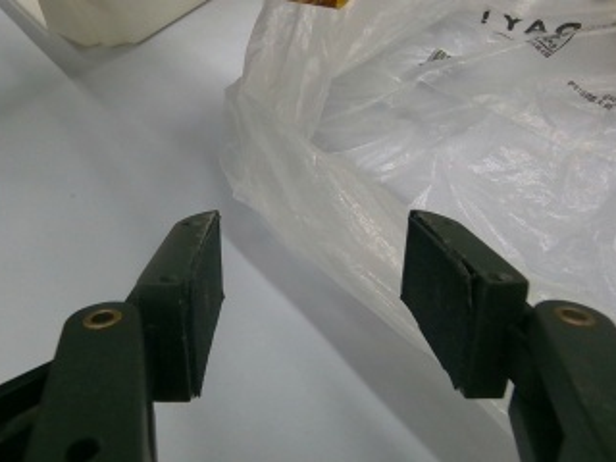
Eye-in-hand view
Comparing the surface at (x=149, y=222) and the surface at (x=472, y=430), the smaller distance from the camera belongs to the surface at (x=472, y=430).
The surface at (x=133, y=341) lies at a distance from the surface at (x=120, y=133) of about nine inches.
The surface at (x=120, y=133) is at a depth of ten inches.
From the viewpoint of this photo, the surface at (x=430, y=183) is eight inches away.
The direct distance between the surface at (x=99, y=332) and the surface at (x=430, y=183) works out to six inches.
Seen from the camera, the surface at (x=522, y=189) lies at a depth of seven inches.
